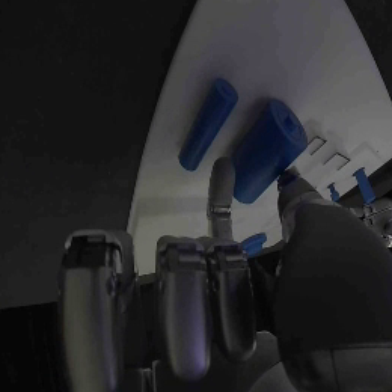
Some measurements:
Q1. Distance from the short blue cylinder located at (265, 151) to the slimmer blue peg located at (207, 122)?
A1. Measured point to point, the slimmer blue peg located at (207, 122) and the short blue cylinder located at (265, 151) are 1.4 inches apart.

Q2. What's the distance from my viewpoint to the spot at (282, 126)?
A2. The spot at (282, 126) appears at a camera distance of 3.9 inches.

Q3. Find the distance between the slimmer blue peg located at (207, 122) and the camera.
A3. From the look of it, the slimmer blue peg located at (207, 122) is 4.0 inches from the camera.

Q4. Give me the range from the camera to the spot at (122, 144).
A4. The camera depth at the spot at (122, 144) is 4.6 inches.

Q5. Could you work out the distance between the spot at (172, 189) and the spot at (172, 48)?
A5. A straight line from the spot at (172, 189) to the spot at (172, 48) would be 3.6 inches long.

